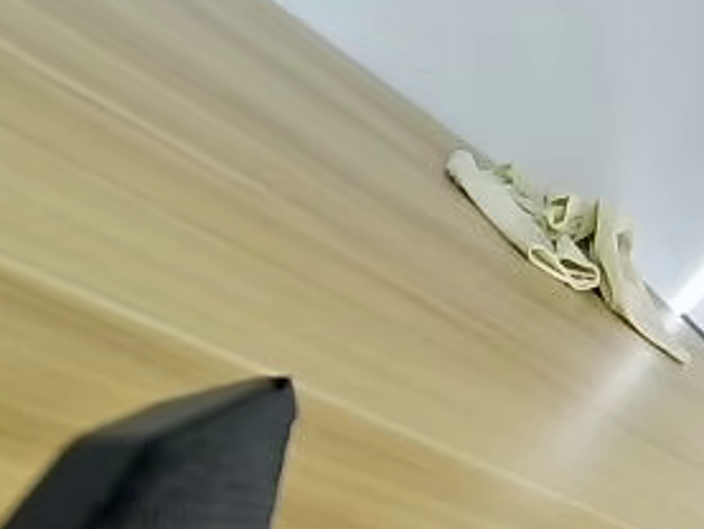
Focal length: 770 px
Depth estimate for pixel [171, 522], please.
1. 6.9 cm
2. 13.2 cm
1
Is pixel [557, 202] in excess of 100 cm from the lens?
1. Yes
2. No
2
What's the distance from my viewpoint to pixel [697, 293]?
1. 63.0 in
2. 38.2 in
2
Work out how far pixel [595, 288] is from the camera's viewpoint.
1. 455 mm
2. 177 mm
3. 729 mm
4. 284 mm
3
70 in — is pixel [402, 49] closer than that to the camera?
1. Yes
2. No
1
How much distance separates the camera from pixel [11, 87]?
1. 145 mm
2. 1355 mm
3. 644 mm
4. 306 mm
4
